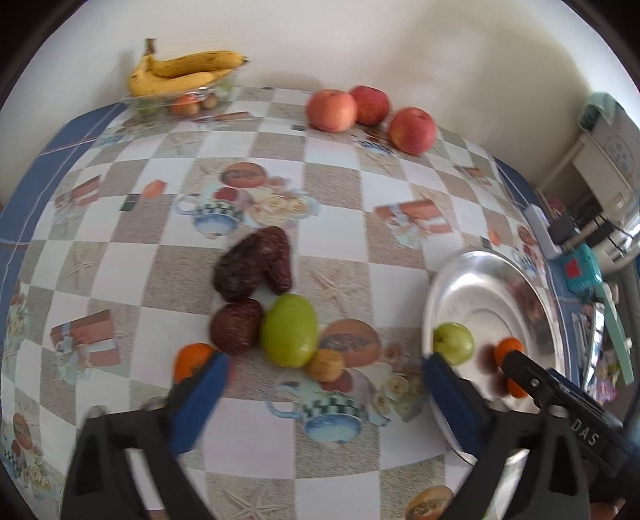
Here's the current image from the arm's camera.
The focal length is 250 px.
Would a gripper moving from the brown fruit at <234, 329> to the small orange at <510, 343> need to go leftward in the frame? No.
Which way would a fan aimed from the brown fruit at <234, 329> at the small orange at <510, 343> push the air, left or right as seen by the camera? Right.
